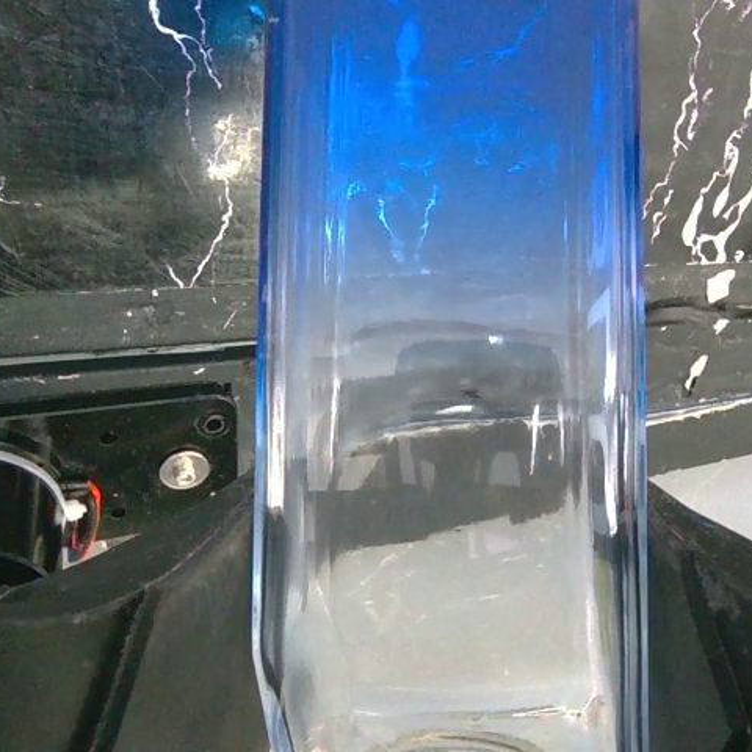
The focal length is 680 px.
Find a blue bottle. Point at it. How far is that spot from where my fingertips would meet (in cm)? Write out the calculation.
Where the fingertips would meet: pixel (450, 463), depth ≈ 14.9 cm
Blue bottle: pixel (447, 611), depth ≈ 9.7 cm
Ahead = object depth - fingertip depth = 9.7 - 14.9 = -5.2 cm
Right of the fingertips ≈ 0.0 cm
Down from the fingertips ≈ 1.5 cm
Total distance = √(ahead² + right² + down²) = √((-5.2)² + 0.0² + 1.5²) = 5.4 cm
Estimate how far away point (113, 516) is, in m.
0.291
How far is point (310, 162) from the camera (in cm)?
9.8
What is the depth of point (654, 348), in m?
0.395
